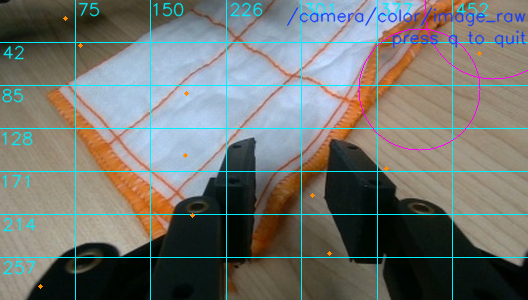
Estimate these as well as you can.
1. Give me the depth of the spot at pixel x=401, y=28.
about 15.4 centimeters
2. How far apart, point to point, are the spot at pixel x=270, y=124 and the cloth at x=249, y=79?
about 3.2 centimeters
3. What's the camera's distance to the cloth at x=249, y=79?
about 15.5 centimeters
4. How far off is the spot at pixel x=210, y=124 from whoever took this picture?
about 14.2 centimeters
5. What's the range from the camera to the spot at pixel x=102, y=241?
about 11.7 centimeters
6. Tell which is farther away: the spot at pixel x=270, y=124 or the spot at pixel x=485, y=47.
the spot at pixel x=485, y=47
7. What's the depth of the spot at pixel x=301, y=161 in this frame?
about 13.0 centimeters
